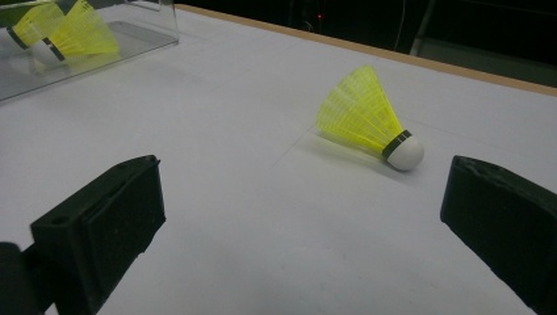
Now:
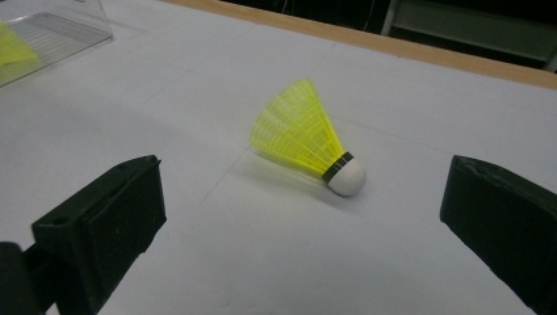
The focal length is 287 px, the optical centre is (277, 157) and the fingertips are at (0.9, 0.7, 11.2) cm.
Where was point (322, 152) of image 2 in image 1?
[384, 128]
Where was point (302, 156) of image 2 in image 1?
[365, 131]
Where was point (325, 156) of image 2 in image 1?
[386, 132]
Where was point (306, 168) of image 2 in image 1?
[367, 144]
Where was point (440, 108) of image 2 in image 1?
[482, 112]
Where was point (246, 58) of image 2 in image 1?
[298, 64]
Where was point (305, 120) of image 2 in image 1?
[371, 98]
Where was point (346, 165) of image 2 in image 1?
[406, 141]
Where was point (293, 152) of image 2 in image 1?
[358, 127]
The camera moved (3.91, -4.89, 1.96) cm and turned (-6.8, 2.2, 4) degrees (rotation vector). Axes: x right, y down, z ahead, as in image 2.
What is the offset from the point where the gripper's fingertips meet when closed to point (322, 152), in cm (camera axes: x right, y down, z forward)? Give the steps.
In image 1: (384, 128)
Lens distortion: small
With the camera's turn undone = (384, 128) rotated by (6.8, -2.2, -4) degrees = (370, 87)
Disparity in y = 87 - 152 = -65 px
Pixels from centre = 87 - 157 = -70 px
Depth = (focal length * move down - pixels from centre * move ahead) / disparity = (287 * (-4.89) - (-70) * 1.96) / (-65) = (-1403.43 - (-137.2)) / (-65) = -1266.23 / (-65) = 19.5 cm
Right of the camera = (x - centre x) * depth / focal length = (322 - 277) * 19.5 / 287 = 3.1 cm
Down from the camera = (y - centre y) * depth / focal length = (152 - 157) * 19.5 / 287 = -0.3 cm
From the fingertips = (right, down, depth) - fingertips = (3.1, -0.3, 19.5) - (0.9, 0.7, 11.2) = (2.2, -1.0, 8.3) cm
Between the fingers? no
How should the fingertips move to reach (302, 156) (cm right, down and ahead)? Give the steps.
In image 1: (365, 131)
Lens distortion: small
With the camera's turn undone = (365, 131) rotated by (6.8, -2.2, -4) degrees = (351, 91)
Disparity in y = 91 - 156 = -65 px
Pixels from centre = 91 - 157 = -66 px
Depth = (focal length * move down - pixels from centre * move ahead) / disparity = (287 * (-4.89) - (-66) * 1.96) / (-65) = (-1403.43 - (-129.36)) / (-65) = -1274.07 / (-65) = 19.6 cm
Right of the camera = (x - centre x) * depth / focal length = (302 - 277) * 19.6 / 287 = 1.7 cm
Down from the camera = (y - centre y) * depth / focal length = (156 - 157) * 19.6 / 287 = -0.1 cm
From the fingertips = (right, down, depth) - fingertips = (1.7, -0.1, 19.6) - (0.9, 0.7, 11.2) = (0.8, -0.8, 8.4) cm
Between the fingers? no
